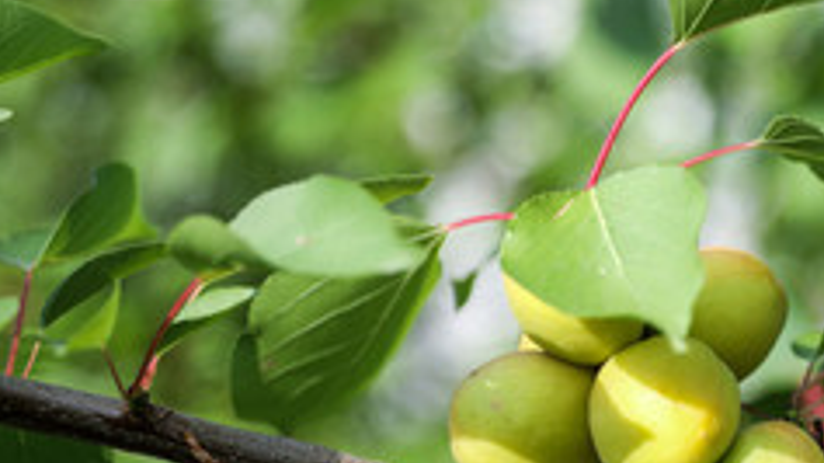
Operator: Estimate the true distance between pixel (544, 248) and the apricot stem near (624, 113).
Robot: 6.0 cm
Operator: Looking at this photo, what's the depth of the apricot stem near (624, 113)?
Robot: 48.9 cm
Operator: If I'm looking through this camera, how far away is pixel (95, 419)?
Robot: 45.8 cm
